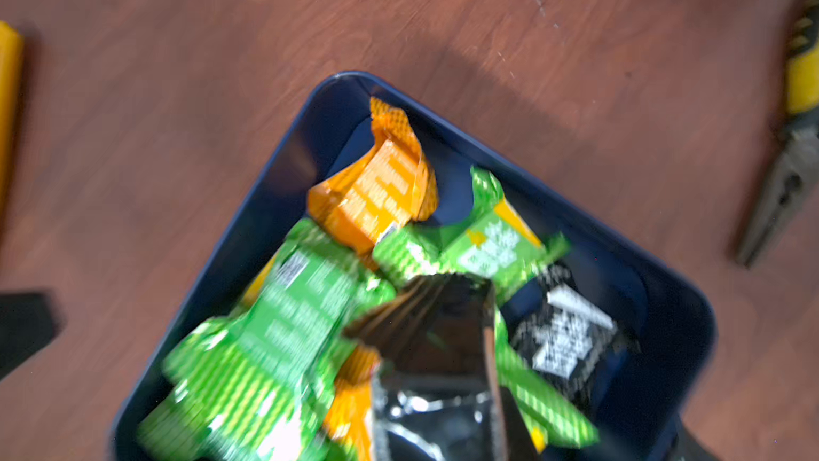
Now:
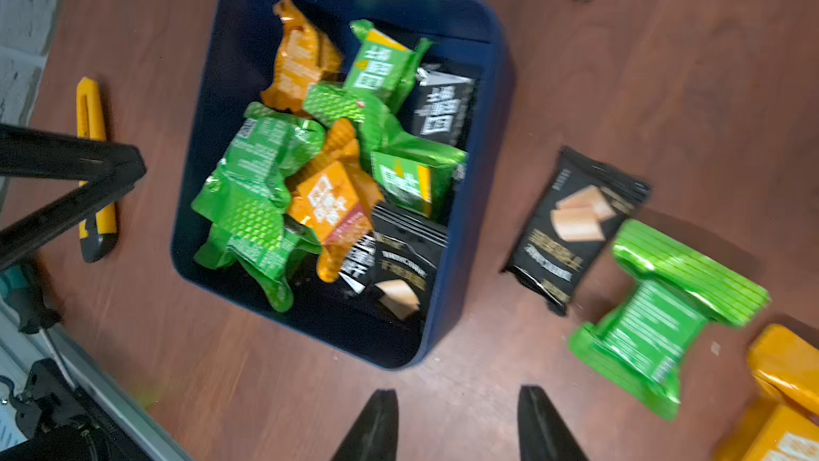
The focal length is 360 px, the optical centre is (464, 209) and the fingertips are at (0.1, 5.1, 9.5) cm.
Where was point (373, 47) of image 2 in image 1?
[498, 224]
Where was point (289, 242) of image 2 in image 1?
[310, 459]
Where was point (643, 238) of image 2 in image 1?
out of view
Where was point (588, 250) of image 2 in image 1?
out of view
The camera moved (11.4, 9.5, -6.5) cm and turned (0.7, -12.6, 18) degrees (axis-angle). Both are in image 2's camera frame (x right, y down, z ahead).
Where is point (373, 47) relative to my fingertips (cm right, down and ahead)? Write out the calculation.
Match in image 1: (498, 224)
Lens distortion: small
Without the rotation = (498, 224) rotated by (-0.7, 12.6, -18) degrees = (584, 205)
Parallax in x = 584 - 373 = 211 px
Pixels from centre = 584 - 464 = 120 px
Depth = (focal length * move right - pixels from centre * move ahead) / parallax = (360 * 11.4 - 120 * (-6.5)) / 211 = (4104 - (-780)) / 211 = 4884 / 211 = 23.1 cm
Right of the camera ≈ -5.9 cm
Down from the camera ≈ -9.6 cm
From the fingertips = (right, down, depth) - fingertips = (-5.9, -9.6, 23.1) - (0.1, 5.1, 9.5) = (-6.0, -14.7, 13.6) cm
Between the fingers? no
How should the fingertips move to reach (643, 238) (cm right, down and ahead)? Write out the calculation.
Match in image 1: out of view, so can't triangulate
Depth by eye ≈ 19.3 cm
Right of the camera = (x - centre x) * depth / focal length = (643 - 464) * 19.3 / 360 = 9.6 cm
Down from the camera = (y - centre y) * depth / focal length = (238 - 209) * 19.3 / 360 = 1.6 cm
From the fingertips = (right, down, depth) - fingertips = (9.6, 1.6, 19.3) - (0.1, 5.1, 9.5) = (9.5, -3.5, 9.8) cm
Between the fingers? no
